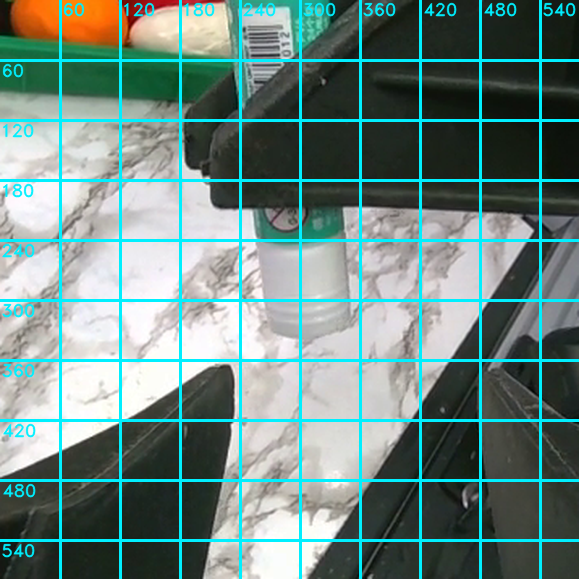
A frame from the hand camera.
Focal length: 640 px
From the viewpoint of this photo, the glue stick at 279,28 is 0.11 metres away.
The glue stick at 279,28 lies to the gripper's left.
